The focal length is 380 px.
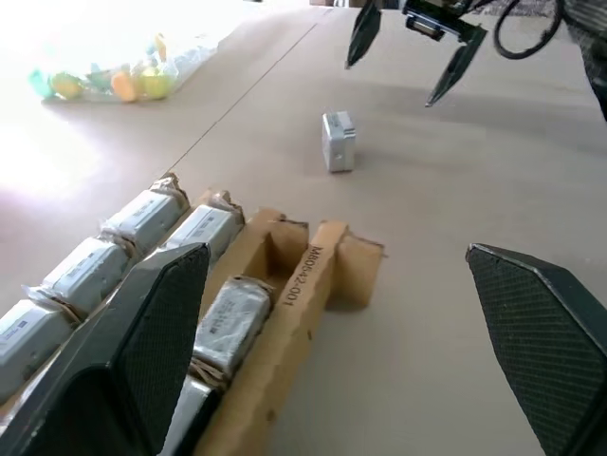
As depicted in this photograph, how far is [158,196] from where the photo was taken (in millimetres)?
239

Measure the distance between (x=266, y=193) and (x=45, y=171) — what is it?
0.22 metres

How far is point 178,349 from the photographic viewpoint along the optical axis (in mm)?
79

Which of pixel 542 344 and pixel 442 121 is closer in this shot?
pixel 542 344

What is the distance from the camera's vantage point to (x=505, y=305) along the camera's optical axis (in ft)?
0.27

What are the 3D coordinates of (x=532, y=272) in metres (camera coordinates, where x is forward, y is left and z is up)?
(0.074, -0.046, -0.008)

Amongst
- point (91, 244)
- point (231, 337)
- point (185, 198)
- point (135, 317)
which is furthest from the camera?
point (185, 198)

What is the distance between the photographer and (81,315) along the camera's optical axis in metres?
0.19

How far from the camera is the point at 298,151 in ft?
1.17

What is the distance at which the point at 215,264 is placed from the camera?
0.21 meters

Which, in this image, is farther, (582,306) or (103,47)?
(103,47)

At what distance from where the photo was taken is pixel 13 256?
10.59 inches

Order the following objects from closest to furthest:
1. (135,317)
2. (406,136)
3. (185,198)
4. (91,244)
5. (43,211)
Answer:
1. (135,317)
2. (91,244)
3. (185,198)
4. (43,211)
5. (406,136)

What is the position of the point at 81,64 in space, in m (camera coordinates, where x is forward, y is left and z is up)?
(0.401, 0.242, 0.182)

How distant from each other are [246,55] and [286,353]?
1.591ft

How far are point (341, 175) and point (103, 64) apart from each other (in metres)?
0.29

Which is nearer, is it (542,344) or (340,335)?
(542,344)

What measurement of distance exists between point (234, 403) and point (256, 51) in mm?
519

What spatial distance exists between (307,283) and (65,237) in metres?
0.20

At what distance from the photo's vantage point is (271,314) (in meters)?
0.18

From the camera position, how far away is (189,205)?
24.8 cm

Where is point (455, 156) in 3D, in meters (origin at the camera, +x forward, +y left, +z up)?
(0.337, -0.138, 0.067)

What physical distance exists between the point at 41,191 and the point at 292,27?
0.48 metres
